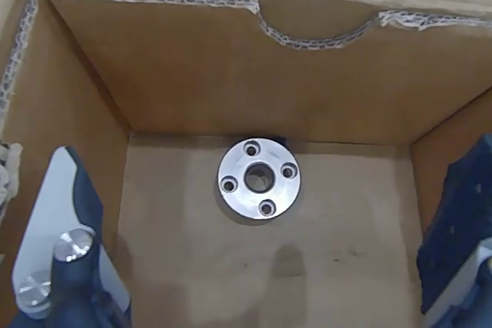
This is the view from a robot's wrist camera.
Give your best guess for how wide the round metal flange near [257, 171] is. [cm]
5.7 cm
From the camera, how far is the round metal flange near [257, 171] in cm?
26.4 cm
